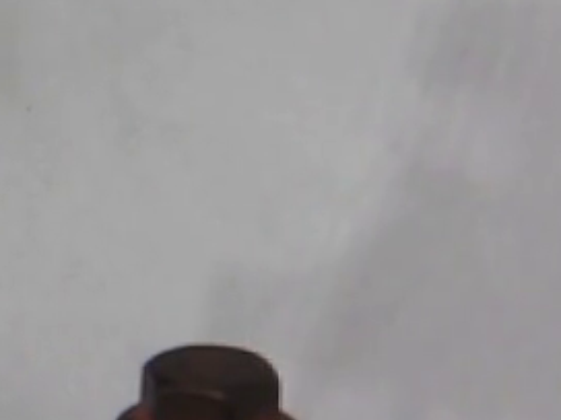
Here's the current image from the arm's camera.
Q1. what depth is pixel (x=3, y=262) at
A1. approximately 300 mm

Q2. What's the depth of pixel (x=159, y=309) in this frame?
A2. approximately 309 mm

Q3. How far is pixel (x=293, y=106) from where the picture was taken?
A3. approximately 323 mm

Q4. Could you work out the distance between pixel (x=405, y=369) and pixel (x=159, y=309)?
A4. approximately 80 mm

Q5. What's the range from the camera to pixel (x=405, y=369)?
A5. approximately 323 mm

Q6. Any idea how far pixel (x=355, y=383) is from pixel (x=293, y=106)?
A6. approximately 90 mm

